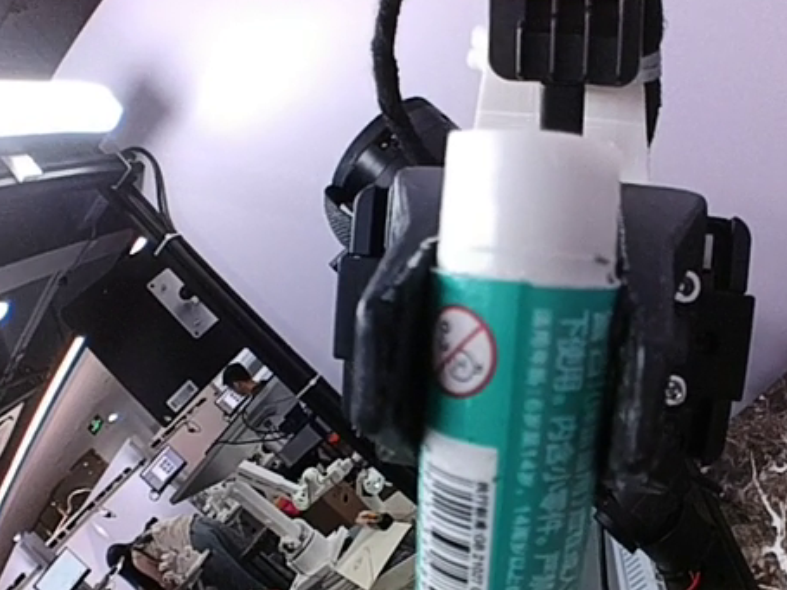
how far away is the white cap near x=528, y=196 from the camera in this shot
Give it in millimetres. 60mm
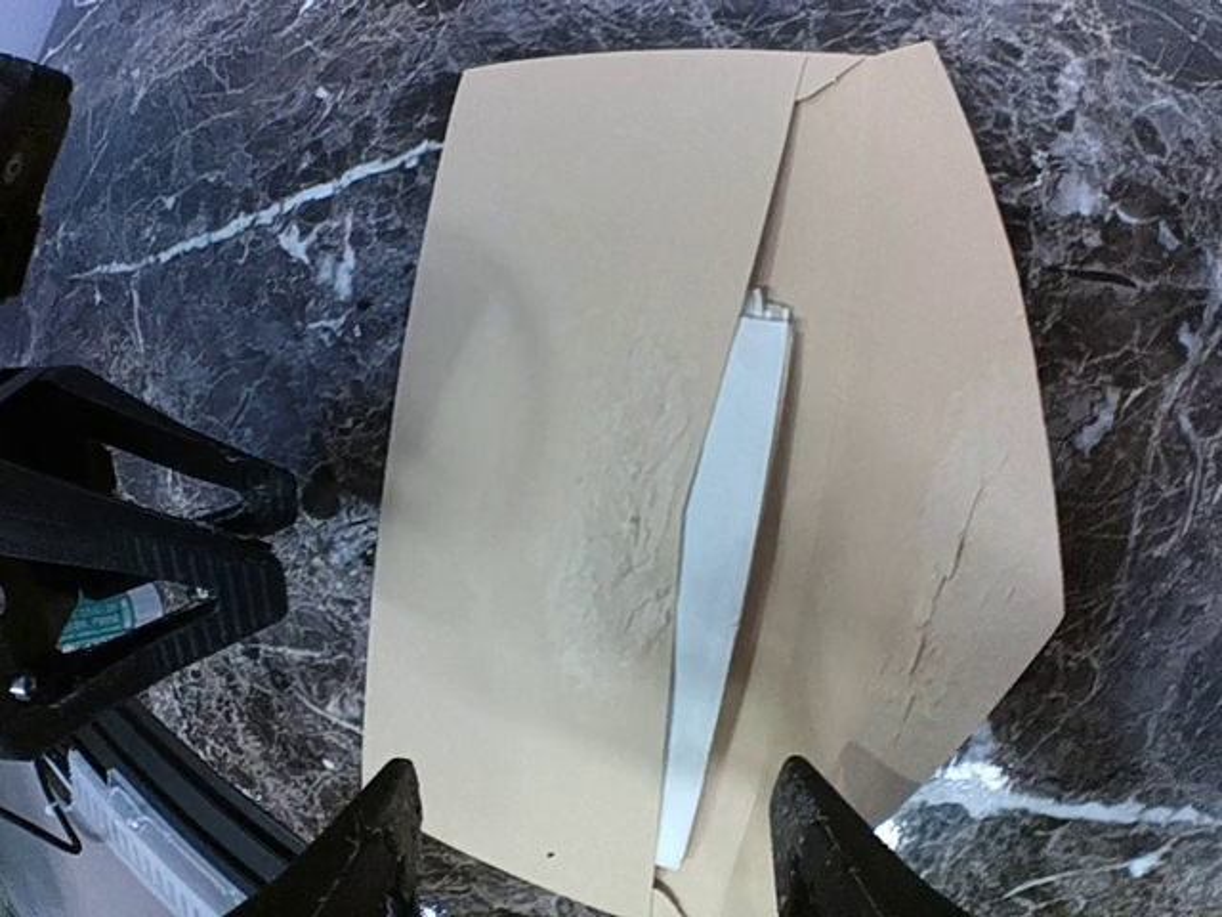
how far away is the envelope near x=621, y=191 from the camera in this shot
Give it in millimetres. 142mm
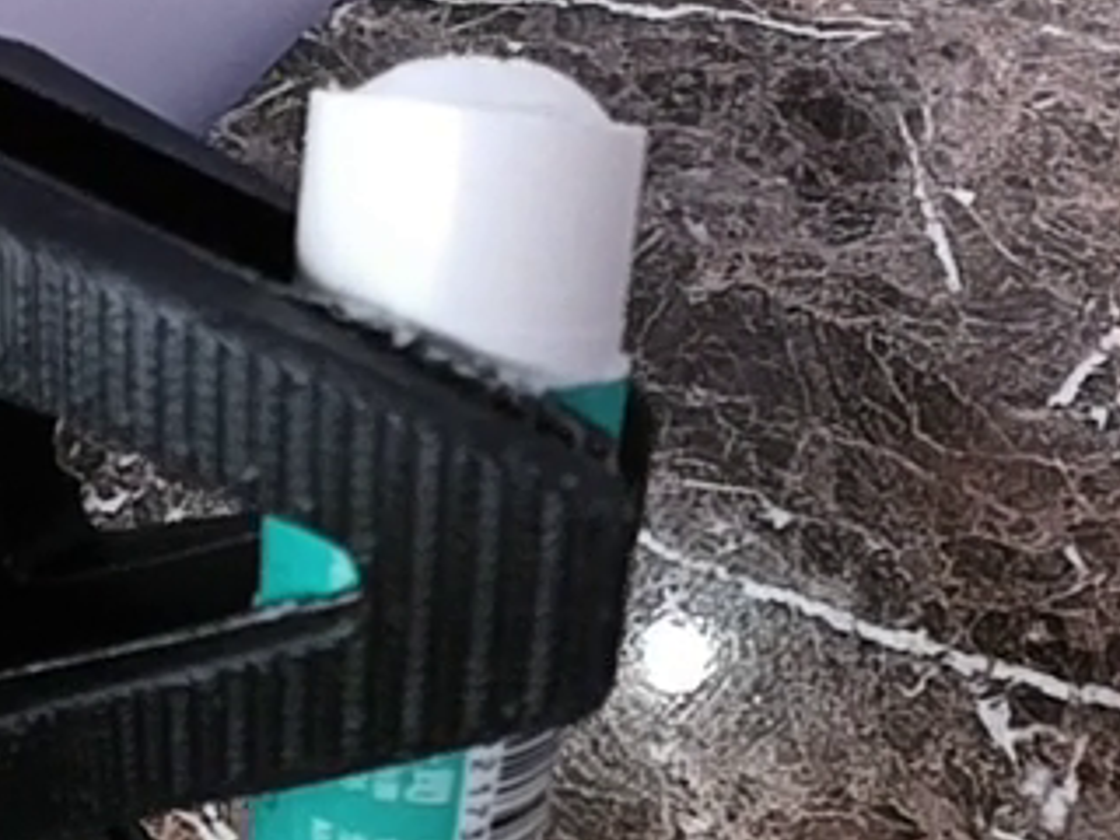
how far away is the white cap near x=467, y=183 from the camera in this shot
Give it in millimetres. 67mm
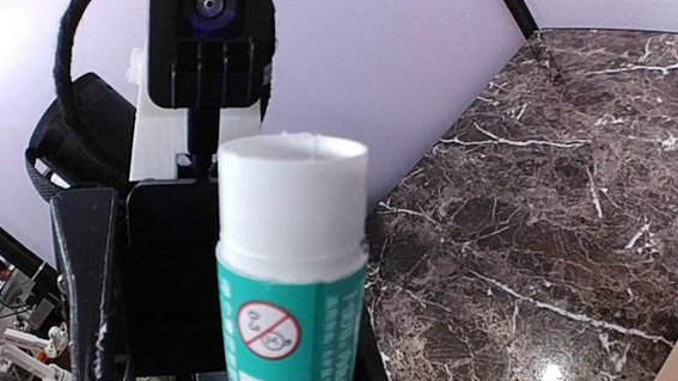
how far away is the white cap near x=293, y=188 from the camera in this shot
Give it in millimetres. 52mm
